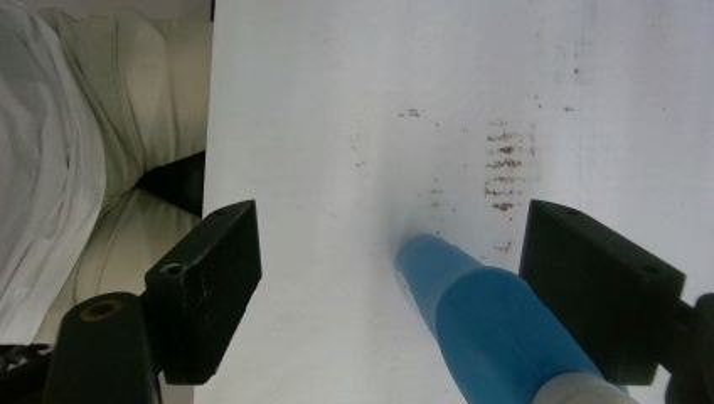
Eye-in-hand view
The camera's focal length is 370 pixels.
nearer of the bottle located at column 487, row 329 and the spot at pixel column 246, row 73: the bottle located at column 487, row 329
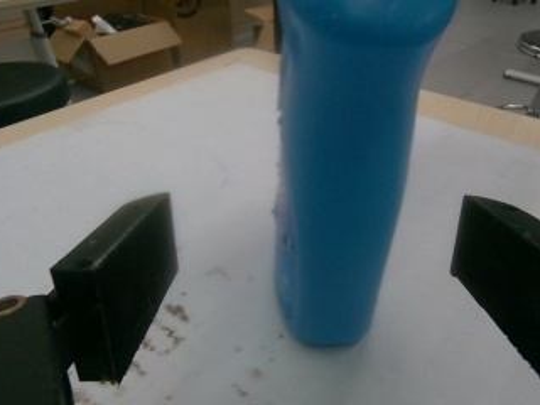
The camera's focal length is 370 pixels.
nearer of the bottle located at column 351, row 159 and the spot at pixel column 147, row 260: the spot at pixel column 147, row 260
